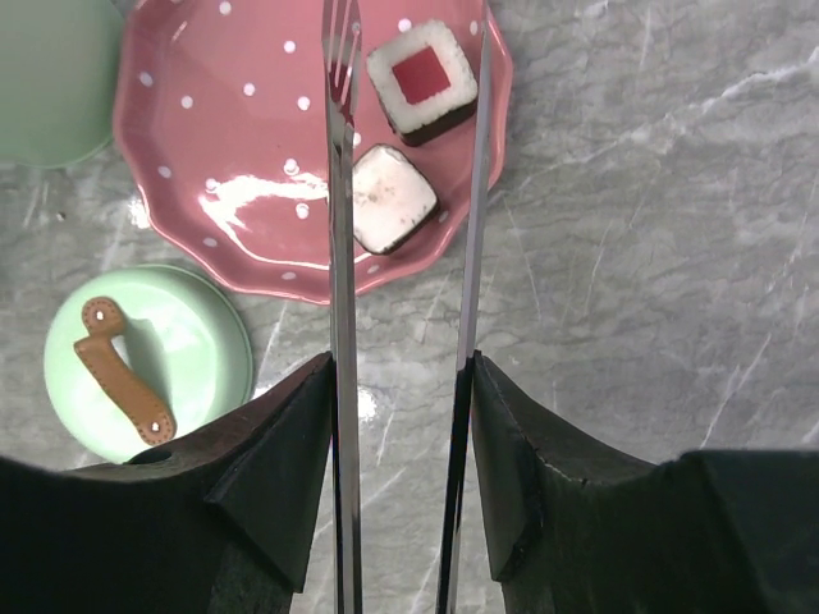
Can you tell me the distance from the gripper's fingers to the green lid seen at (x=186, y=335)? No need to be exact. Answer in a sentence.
Distance from the claw tips to the green lid is estimated at 6 inches.
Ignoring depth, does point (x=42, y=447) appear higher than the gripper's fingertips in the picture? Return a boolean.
False.
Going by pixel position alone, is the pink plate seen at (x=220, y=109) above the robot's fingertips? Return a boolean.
True.
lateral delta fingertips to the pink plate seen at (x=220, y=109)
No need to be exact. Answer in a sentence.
Taken left-right from the claw, the pink plate is located 4 inches left.
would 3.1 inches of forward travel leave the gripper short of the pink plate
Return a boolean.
true
